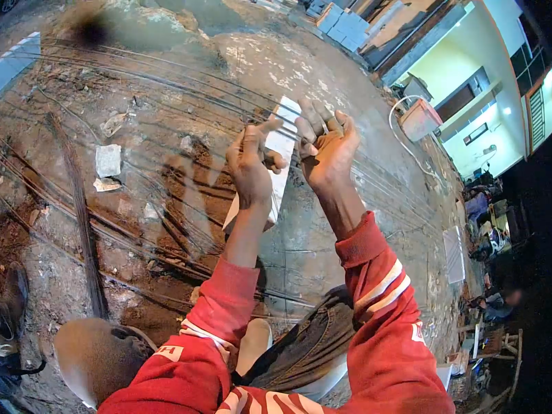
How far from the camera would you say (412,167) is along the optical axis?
2057mm

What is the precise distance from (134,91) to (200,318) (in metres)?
0.951

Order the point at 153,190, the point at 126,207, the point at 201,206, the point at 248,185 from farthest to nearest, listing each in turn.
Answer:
the point at 201,206
the point at 153,190
the point at 126,207
the point at 248,185

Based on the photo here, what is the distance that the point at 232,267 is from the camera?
0.301 m

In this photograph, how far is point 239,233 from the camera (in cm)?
29.3

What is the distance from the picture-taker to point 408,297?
0.259 metres

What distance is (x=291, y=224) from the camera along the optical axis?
0.841m

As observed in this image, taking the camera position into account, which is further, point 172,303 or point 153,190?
point 153,190

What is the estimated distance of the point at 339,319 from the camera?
32.4 cm

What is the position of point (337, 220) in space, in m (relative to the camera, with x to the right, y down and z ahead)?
(0.093, 0.021, 0.311)

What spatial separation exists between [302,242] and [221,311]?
58.6cm

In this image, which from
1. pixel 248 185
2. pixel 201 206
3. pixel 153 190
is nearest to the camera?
pixel 248 185

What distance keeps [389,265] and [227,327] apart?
264mm

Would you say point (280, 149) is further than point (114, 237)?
Yes

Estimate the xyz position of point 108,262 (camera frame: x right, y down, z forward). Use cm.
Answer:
(-48.0, 17.2, 45.8)

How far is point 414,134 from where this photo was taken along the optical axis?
2.599 m

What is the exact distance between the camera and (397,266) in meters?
0.279

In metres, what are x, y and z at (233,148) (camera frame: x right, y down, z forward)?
(-0.061, -0.086, 0.296)

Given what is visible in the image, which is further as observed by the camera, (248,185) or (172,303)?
(172,303)

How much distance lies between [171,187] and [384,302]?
0.690 metres

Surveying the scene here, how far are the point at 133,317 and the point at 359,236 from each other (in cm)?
60.7

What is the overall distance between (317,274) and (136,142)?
2.893 ft

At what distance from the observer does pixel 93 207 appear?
483mm
